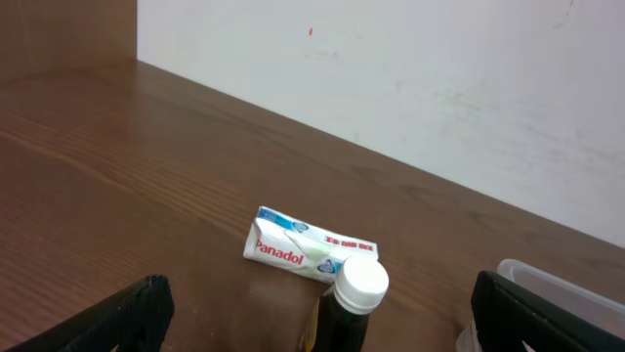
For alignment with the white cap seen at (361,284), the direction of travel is right.
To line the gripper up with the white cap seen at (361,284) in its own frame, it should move 28 mm right and 64 mm down.
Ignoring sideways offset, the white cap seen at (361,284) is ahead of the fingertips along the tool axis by 66 mm.
